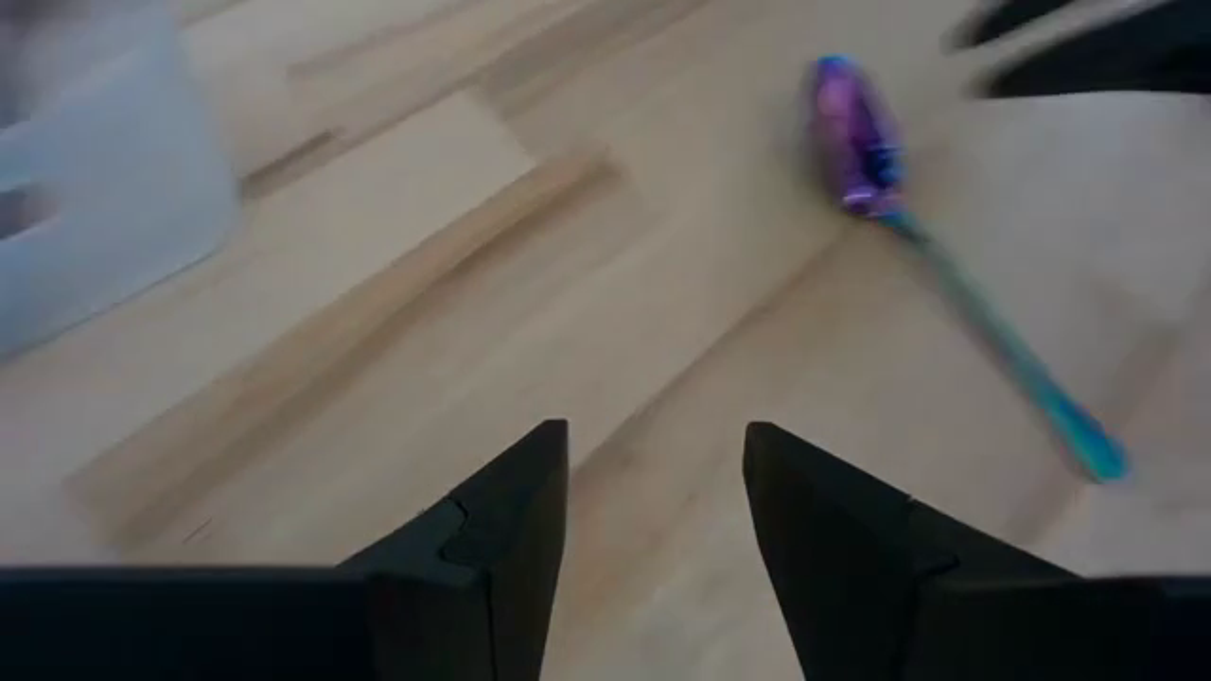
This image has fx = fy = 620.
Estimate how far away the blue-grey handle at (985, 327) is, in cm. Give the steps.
True size ~ 14.7 cm
Endpoints: (885, 215), (1120, 477)
Apparent size = sqrt((1120 - 885)**2 + (477 - 215)**2) = 352 px
Depth = focal length * true size / apparent size = 620 * 14.7 / 352 = 25.9 cm
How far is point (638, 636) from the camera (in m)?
0.196
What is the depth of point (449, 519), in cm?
6.8
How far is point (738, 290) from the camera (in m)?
0.235
